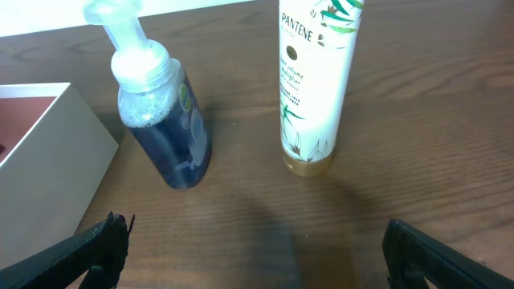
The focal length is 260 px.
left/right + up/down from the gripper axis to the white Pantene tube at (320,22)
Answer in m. It's 0.03 meters to the right and 0.07 meters up.
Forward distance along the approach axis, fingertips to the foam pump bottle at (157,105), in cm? The foam pump bottle at (157,105): 11 centimeters.
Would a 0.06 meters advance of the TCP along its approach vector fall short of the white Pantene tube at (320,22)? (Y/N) Y
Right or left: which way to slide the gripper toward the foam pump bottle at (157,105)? Left, as far as I can tell.
